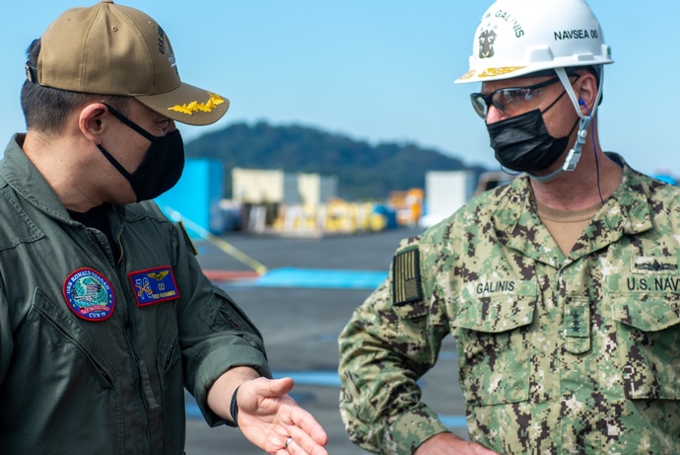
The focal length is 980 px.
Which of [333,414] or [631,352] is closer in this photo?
[631,352]

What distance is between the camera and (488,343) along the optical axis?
2.55 m

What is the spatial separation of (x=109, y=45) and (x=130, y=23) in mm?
84

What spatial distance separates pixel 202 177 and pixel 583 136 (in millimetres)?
28456

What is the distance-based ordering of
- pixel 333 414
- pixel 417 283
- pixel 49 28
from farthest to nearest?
pixel 333 414 → pixel 417 283 → pixel 49 28

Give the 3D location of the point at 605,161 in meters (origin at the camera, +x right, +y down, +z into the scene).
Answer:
(0.73, -0.18, 2.72)

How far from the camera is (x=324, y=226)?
39.0 metres

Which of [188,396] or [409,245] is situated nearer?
[409,245]

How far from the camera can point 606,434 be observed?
2.38 metres

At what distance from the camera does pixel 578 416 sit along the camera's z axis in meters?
2.39

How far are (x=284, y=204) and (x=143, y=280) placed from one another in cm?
3809

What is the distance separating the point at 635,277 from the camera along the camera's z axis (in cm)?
247

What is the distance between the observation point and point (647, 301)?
2413mm

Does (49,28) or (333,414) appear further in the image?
(333,414)

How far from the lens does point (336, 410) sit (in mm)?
7460

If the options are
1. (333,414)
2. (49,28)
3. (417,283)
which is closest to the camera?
(49,28)

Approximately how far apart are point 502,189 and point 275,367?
6.66 m

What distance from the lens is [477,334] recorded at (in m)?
2.57

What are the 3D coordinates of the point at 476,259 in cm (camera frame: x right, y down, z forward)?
(37, 9, 266)

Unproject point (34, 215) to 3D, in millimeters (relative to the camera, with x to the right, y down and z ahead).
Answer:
(-658, -26, 2094)

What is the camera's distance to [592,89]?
2.71 metres

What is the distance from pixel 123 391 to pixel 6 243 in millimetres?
397

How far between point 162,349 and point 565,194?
1.17 m
